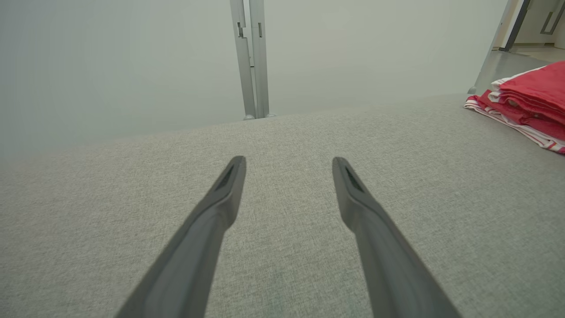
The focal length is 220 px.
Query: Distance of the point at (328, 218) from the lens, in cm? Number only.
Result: 19.0
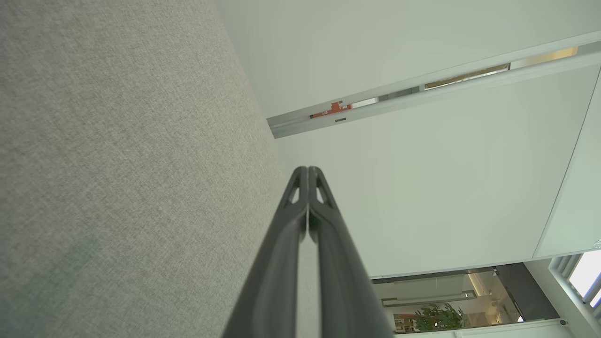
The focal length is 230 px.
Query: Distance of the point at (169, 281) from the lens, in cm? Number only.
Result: 17.2
